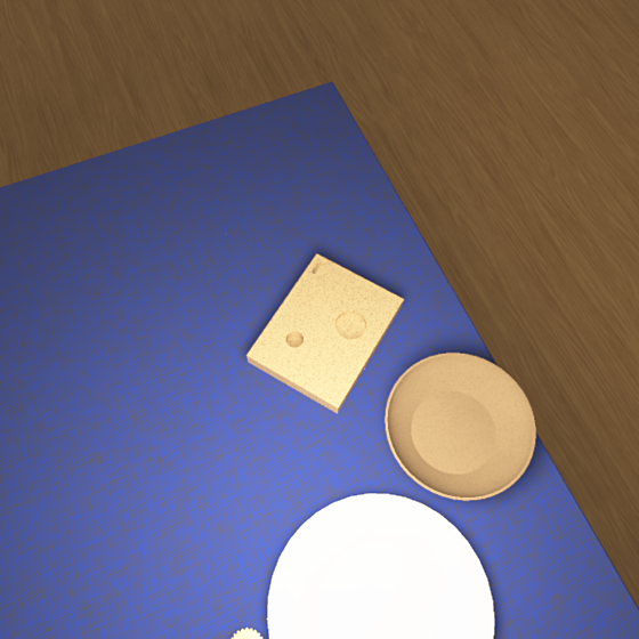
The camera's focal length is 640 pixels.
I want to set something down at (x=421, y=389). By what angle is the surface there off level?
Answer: 40 degrees.
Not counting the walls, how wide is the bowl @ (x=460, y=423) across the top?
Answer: 14.7 cm.
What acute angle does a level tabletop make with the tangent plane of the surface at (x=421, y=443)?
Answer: 1 degree.
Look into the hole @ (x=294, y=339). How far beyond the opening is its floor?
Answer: 1.6 cm.
